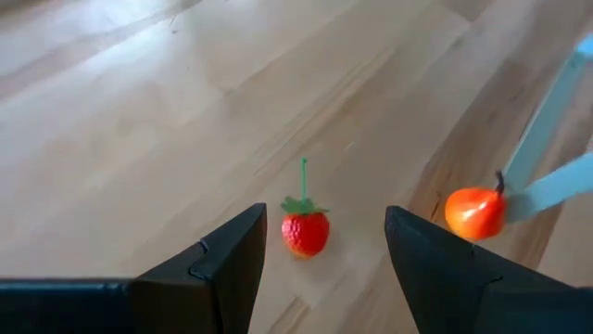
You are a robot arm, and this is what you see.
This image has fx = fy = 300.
Q: Because of the orange-red fruit at <474, 212>, which side of the frame is the risky lane, left or right?
A: Right.
Q: Which half of the frame is the better place to drop a tool that must not touch the orange-red fruit at <474, 212>, right or left?
A: Left.
